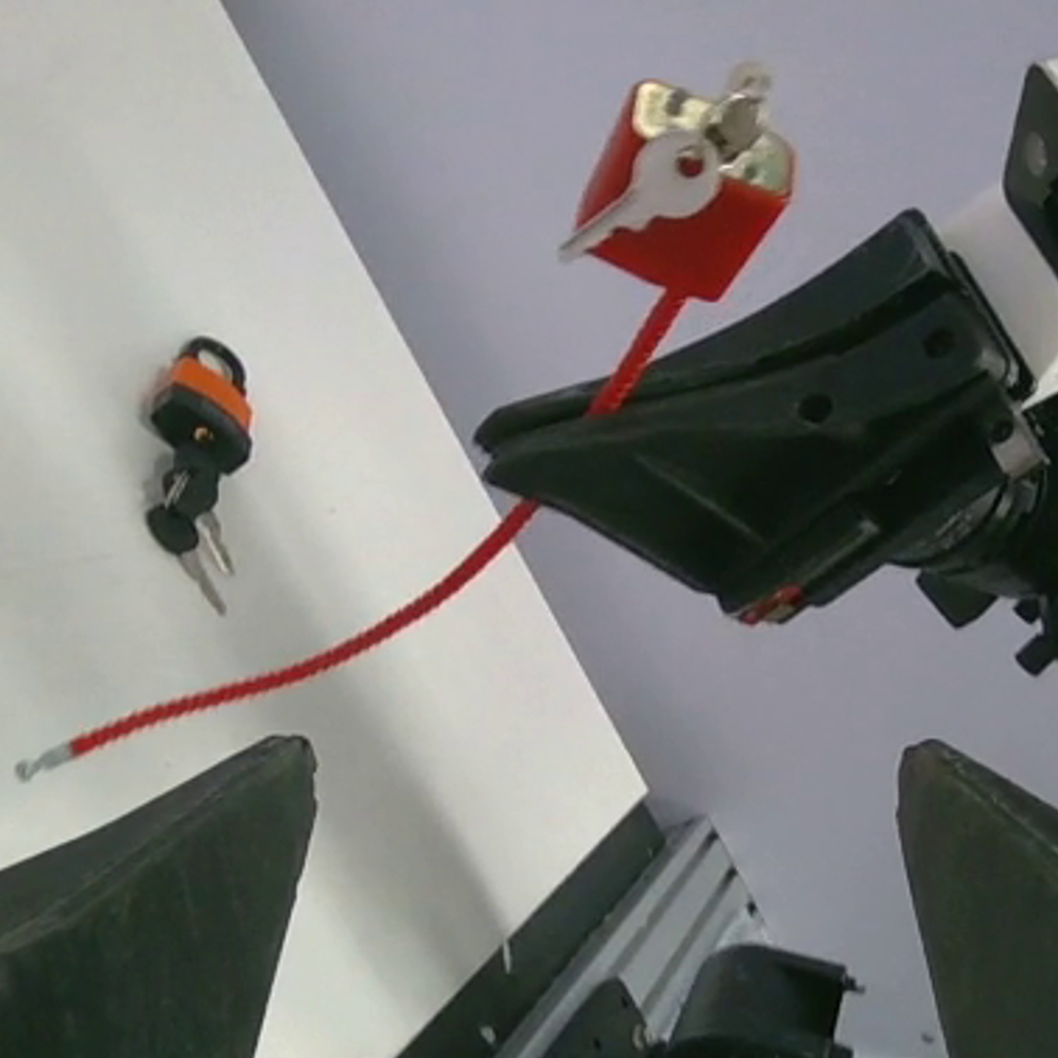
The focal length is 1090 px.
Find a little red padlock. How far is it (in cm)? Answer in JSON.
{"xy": [692, 180], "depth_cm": 19.6}
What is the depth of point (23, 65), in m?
0.530
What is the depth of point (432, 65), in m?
0.747
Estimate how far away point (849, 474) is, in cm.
27.7
